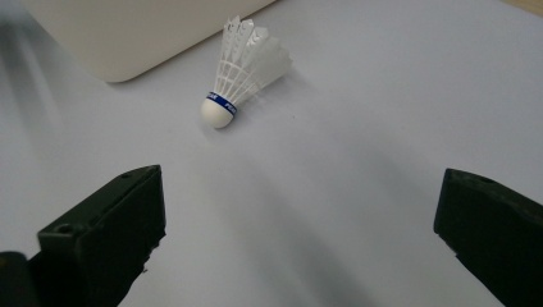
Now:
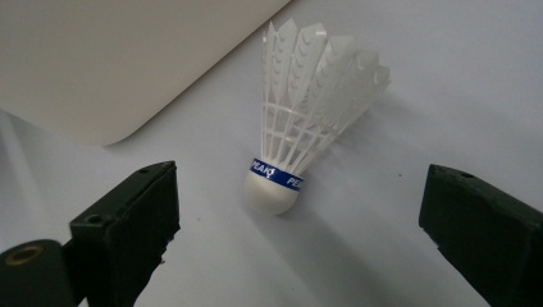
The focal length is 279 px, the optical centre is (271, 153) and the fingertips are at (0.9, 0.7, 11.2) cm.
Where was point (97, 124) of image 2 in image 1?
[111, 62]
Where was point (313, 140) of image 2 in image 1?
[243, 84]
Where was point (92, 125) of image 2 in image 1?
[108, 62]
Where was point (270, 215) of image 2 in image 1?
[214, 128]
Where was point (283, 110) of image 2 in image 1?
[228, 64]
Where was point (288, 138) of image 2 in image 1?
[229, 80]
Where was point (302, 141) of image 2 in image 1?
[237, 84]
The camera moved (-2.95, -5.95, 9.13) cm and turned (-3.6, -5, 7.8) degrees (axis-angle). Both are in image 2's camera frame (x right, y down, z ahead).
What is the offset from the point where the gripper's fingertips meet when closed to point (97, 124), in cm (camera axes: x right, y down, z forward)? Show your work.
Same point in image 1: (111, 62)
Lens distortion: small
Corrected for the turn = (111, 62) rotated by (3.6, 5, -7.8) degrees = (128, 68)
Shift in y = 68 - 124 = -56 px
Pixels from centre = 68 - 153 = -85 px
Depth = (focal length * move down - pixels from centre * move ahead) / shift = (279 * (-5.95) - (-85) * 9.13) / (-56) = (-1660.05 - (-776.05)) / (-56) = -884 / (-56) = 15.8 cm
Right of the camera = (x - centre x) * depth / focal length = (97 - 271) * 15.8 / 279 = -9.9 cm
Down from the camera = (y - centre y) * depth / focal length = (124 - 153) * 15.8 / 279 = -1.6 cm
From the fingertips = (right, down, depth) - fingertips = (-9.9, -1.6, 15.8) - (0.9, 0.7, 11.2) = (-10.8, -2.3, 4.6) cm
Between the fingers? no
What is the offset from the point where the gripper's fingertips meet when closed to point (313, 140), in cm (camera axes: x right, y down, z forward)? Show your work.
Same point in image 1: (243, 84)
Lens distortion: small
Corrected for the turn = (243, 84) rotated by (3.6, 5, -7.8) degrees = (257, 68)
Shift in y = 68 - 140 = -72 px
Pixels from centre = 68 - 153 = -85 px
Depth = (focal length * move down - pixels from centre * move ahead) / shift = (279 * (-5.95) - (-85) * 9.13) / (-72) = (-1660.05 - (-776.05)) / (-72) = -884 / (-72) = 12.3 cm
Right of the camera = (x - centre x) * depth / focal length = (313 - 271) * 12.3 / 279 = 1.9 cm
Down from the camera = (y - centre y) * depth / focal length = (140 - 153) * 12.3 / 279 = -0.6 cm
From the fingertips = (right, down, depth) - fingertips = (1.9, -0.6, 12.3) - (0.9, 0.7, 11.2) = (1.0, -1.3, 1.1) cm
Between the fingers? maybe
